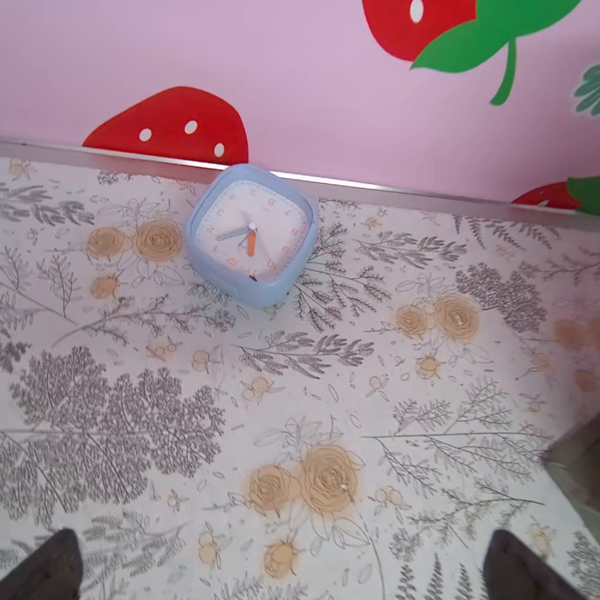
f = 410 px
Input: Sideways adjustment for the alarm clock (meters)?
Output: 0.028m left
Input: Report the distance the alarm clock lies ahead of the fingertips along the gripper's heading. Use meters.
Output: approximately 0.244m
